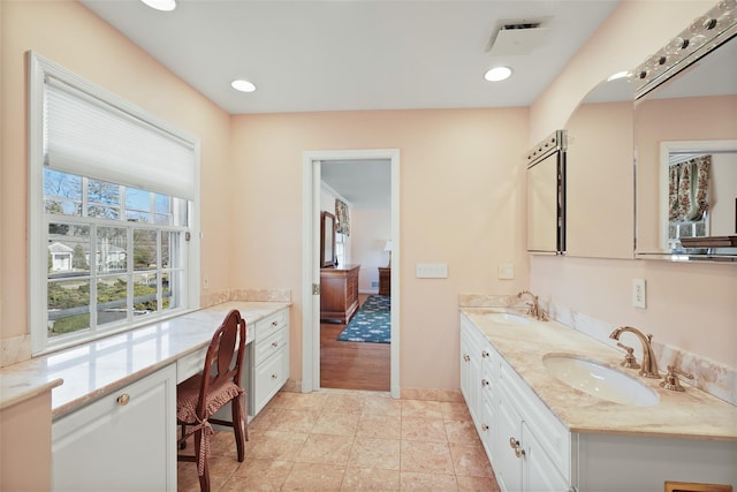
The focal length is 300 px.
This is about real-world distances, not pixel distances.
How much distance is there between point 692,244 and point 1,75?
2712 mm

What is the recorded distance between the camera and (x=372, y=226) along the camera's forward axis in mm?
8539

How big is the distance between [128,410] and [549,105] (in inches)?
118

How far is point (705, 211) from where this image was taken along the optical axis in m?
1.01

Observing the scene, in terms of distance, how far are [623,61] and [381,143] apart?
165cm

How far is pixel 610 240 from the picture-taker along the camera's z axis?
151cm

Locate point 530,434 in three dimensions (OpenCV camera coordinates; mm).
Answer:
(640, 748, 1170)

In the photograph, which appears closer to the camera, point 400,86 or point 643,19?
point 643,19

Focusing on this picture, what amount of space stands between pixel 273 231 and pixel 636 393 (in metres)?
2.61

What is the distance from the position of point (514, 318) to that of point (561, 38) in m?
1.88

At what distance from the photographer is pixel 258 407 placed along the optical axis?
2.16 metres

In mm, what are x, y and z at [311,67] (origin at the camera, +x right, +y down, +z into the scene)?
(-389, -1218, 2018)

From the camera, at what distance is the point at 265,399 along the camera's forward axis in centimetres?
226

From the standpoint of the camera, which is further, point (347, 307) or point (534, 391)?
point (347, 307)

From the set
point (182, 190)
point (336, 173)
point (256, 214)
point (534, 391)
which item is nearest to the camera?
point (534, 391)

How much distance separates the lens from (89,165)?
4.96 ft

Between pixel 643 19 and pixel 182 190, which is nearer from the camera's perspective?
pixel 643 19

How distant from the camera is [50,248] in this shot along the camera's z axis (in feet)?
4.60

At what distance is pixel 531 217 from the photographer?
2.39m

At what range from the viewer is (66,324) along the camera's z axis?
4.84ft

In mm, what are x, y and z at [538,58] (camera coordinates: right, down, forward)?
(1080, -1194, 1880)

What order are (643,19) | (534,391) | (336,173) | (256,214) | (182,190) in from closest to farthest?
(534,391), (643,19), (182,190), (256,214), (336,173)

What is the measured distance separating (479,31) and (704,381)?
1.88m
